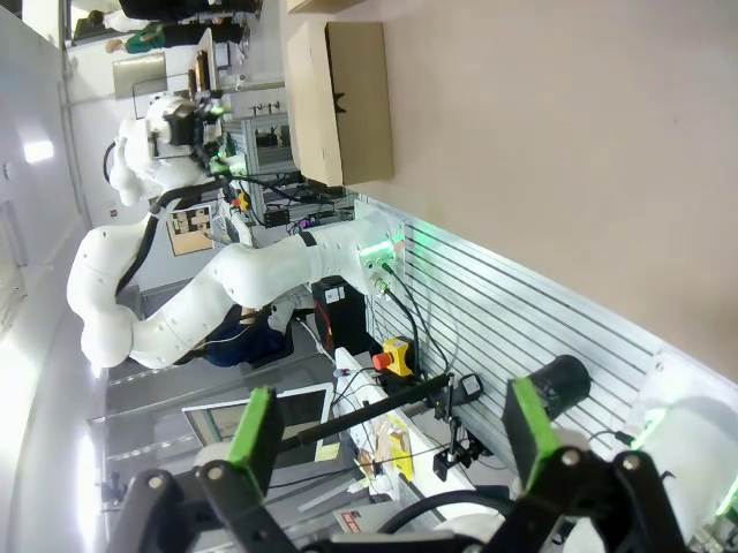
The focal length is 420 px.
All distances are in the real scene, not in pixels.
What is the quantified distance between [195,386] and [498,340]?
363.4 centimetres

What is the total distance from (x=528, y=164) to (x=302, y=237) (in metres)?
0.603

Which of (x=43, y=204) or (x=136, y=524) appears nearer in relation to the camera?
(x=136, y=524)

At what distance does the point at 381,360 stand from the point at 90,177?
5.449 m

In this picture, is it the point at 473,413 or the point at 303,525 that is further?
the point at 303,525

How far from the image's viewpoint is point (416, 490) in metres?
0.925

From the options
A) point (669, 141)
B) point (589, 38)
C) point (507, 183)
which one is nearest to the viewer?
point (669, 141)

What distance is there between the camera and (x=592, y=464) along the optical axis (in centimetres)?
8.9

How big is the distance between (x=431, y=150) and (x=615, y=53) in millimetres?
286

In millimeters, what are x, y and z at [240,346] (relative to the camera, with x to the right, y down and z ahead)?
(-919, 443, 2844)

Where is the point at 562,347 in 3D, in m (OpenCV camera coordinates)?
(0.293, 0.096, 0.581)

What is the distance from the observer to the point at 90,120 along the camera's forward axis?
170.43 inches

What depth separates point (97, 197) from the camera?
471.4cm

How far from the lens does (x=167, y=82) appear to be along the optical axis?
183.72 inches

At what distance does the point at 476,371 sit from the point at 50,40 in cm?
572.7

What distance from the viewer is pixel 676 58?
21.1cm

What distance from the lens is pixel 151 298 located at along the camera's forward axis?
4799mm

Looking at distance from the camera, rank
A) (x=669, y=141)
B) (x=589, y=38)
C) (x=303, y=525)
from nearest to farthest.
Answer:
(x=669, y=141)
(x=589, y=38)
(x=303, y=525)

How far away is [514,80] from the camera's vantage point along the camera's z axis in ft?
1.187

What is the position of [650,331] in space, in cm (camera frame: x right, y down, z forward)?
(24.4, 4.1, 30.1)

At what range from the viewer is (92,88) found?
419.4cm

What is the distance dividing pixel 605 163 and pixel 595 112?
0.146 feet

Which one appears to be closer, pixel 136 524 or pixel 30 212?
pixel 136 524
